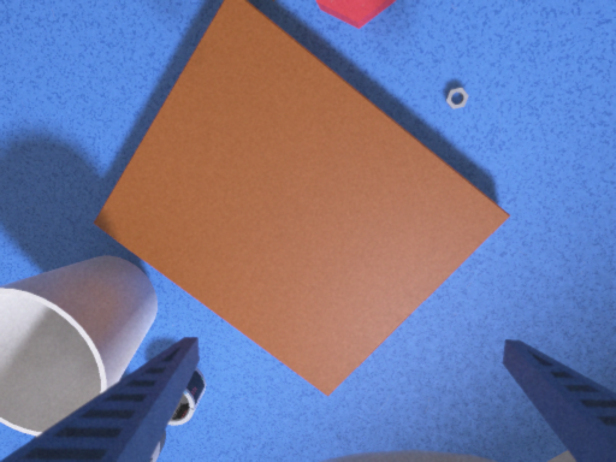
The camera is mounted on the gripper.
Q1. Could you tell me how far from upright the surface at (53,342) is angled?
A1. 10 deg

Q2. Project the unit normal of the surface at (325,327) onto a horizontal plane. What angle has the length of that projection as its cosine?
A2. 90 deg

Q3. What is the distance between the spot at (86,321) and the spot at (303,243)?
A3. 117 mm

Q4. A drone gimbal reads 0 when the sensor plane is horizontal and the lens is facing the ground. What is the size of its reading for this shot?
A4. 19 deg

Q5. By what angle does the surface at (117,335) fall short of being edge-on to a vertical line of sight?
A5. 10 deg

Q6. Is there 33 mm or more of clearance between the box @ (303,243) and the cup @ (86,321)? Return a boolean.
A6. false

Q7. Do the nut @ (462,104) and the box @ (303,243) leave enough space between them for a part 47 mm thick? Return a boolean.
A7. false

